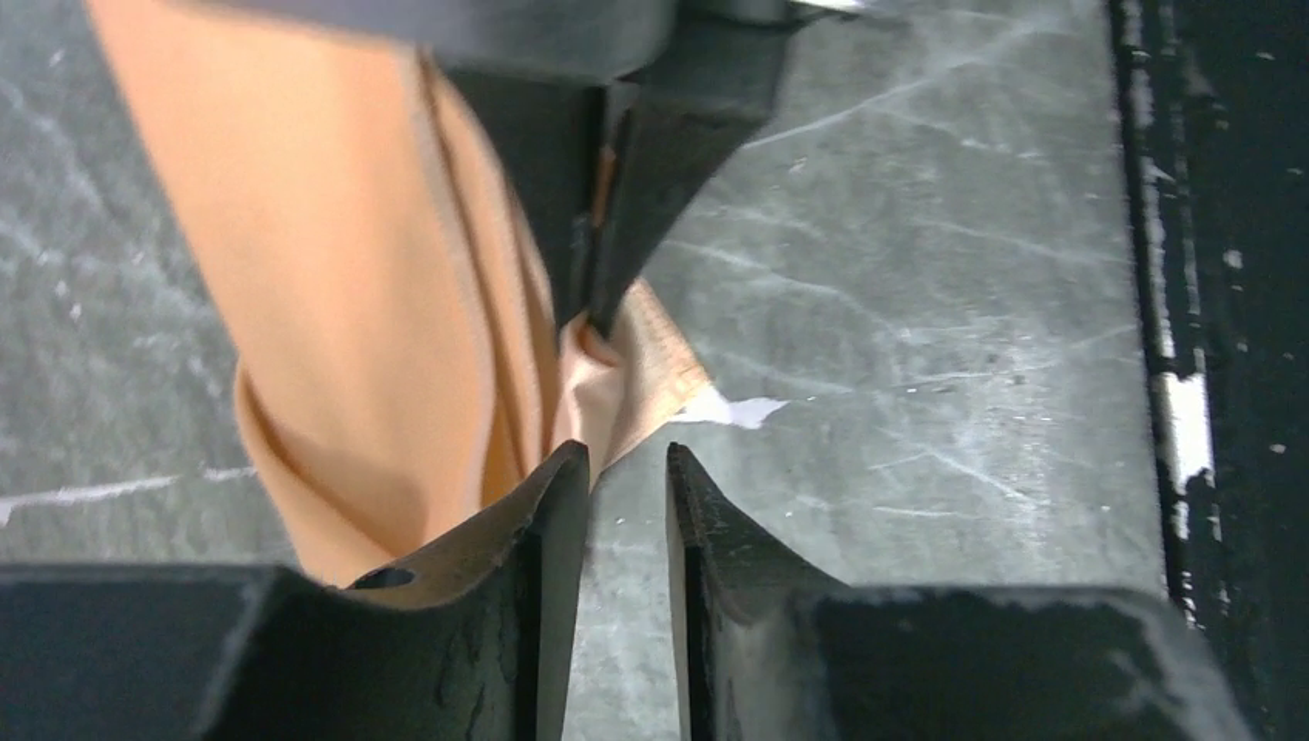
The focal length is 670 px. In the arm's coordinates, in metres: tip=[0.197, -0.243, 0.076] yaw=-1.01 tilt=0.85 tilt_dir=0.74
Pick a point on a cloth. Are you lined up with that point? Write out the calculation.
Cloth: pixel (416, 392)
Spot straight below the gripper: (674, 418)
Offset right in the image ≈ -0.086 m
Offset up in the image ≈ 0.007 m
Image right, in the arm's axes = (cos(yaw), sin(yaw)) = (cos(-1.01), sin(-1.01)) = (0.532, -0.847)
Image up, in the arm's axes = (-sin(yaw), cos(yaw)) = (0.847, 0.532)
Move = offset right * image right + offset up * image up = -0.086 * (0.532, -0.847) + 0.007 * (0.847, 0.532) = (-0.040, 0.077) m
Goal = tip + move = (0.197, -0.243) + (-0.040, 0.077) = (0.157, -0.166) m
Length of the move = sqrt((-0.040)^2 + 0.077^2) = 0.087 m
Lined up (within 0.02 m)? 0.087 >= 0.02, so no
